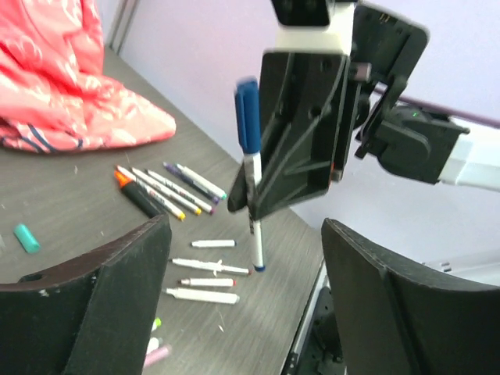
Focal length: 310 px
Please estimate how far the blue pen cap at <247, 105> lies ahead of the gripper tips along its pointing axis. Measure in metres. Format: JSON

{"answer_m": 0.056}

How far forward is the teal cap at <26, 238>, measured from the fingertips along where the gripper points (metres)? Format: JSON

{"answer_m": 0.082}

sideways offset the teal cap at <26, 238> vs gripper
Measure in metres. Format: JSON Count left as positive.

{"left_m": 0.237}

